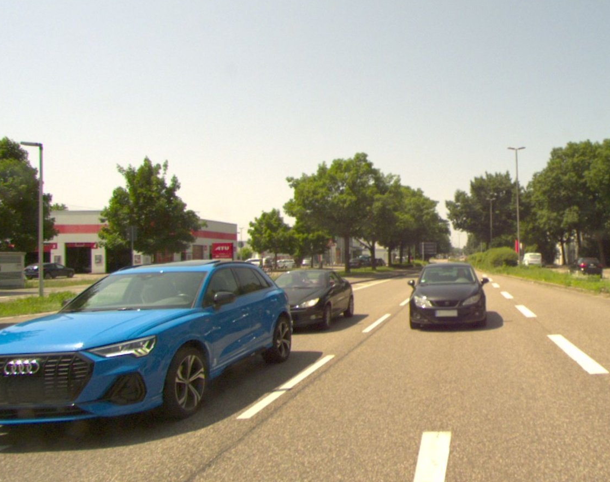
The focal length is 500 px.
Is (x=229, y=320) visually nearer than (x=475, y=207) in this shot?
Yes

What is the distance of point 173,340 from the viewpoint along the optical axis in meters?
5.58

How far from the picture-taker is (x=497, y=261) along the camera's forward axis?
144 ft

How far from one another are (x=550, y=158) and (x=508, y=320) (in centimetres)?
5577

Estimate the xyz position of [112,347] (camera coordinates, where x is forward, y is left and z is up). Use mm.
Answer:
(5280, 1599, -980)

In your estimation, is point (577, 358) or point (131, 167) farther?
point (131, 167)

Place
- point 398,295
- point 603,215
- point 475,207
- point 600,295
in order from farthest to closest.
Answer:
point 475,207 > point 603,215 > point 398,295 > point 600,295

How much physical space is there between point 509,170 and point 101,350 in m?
75.2

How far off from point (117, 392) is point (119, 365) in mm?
253

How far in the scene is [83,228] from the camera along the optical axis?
65903mm

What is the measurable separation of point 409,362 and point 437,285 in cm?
477

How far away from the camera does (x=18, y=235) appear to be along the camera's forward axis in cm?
3788

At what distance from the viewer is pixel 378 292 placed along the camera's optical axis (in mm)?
24579

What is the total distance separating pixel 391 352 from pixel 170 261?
203ft

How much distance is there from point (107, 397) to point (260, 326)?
275cm

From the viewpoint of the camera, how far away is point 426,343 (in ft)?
30.6

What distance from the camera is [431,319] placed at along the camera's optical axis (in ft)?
32.2

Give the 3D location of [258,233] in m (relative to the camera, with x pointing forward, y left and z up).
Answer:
(60.79, 4.30, 0.70)

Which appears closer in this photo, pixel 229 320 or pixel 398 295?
pixel 229 320

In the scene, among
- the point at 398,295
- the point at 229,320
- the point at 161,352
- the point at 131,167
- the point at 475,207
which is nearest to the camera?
the point at 161,352

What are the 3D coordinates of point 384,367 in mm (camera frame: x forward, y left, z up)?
(7614, -1244, -1951)

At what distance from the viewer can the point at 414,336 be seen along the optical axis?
1035cm

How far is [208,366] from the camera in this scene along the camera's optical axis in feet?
20.0
